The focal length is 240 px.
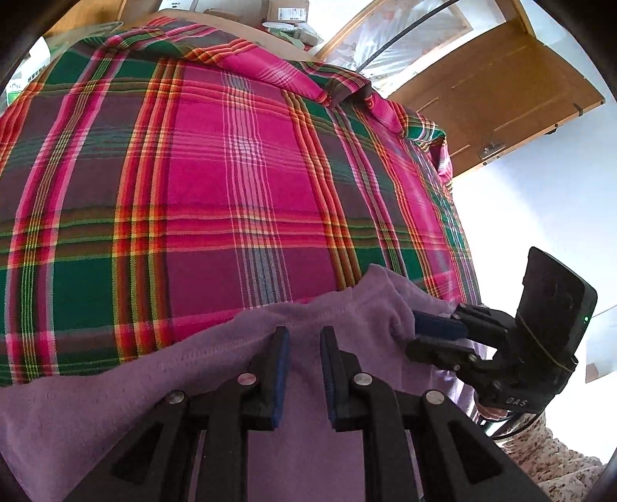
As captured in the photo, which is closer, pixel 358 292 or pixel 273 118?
pixel 358 292

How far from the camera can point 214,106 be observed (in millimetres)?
153

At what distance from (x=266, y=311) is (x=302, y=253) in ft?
0.181

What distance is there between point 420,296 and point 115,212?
0.782 feet

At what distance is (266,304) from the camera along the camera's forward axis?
0.441 ft

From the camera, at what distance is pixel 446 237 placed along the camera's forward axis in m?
0.358

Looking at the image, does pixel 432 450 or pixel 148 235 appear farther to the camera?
pixel 148 235

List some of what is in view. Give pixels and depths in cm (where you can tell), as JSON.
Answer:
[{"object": "wooden door", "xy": [498, 97]}, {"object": "plaid shirt collar", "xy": [343, 91], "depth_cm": 24.6}, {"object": "purple garment", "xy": [216, 367], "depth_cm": 9.2}]

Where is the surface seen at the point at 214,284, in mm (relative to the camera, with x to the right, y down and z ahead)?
(-49, 7, 120)

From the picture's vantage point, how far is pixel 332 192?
0.202m

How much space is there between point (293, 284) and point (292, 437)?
3.61 inches

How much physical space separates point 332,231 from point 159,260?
12.9cm

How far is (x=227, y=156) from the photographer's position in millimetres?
148

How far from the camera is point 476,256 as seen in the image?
1.237 meters

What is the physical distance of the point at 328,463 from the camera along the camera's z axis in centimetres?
10.1

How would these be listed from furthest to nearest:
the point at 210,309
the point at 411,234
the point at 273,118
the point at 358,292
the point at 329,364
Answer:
the point at 411,234 → the point at 273,118 → the point at 358,292 → the point at 210,309 → the point at 329,364

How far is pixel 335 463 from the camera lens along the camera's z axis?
103 mm

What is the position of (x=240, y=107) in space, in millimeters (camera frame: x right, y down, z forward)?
(-58, -146, 169)
